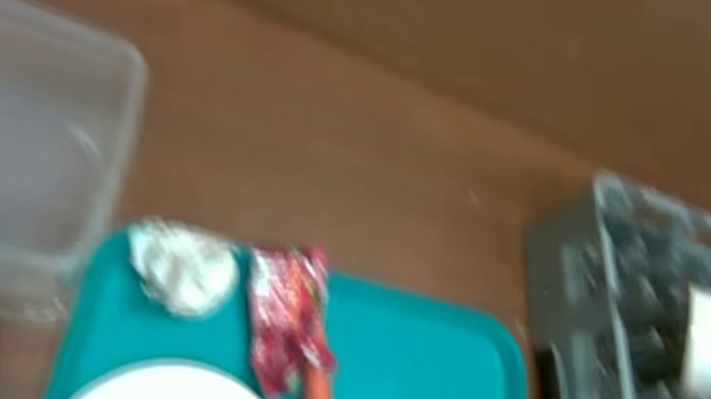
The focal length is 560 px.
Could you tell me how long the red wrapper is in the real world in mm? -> 116 mm.
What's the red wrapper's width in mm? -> 59 mm.
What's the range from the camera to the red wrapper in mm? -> 468 mm.
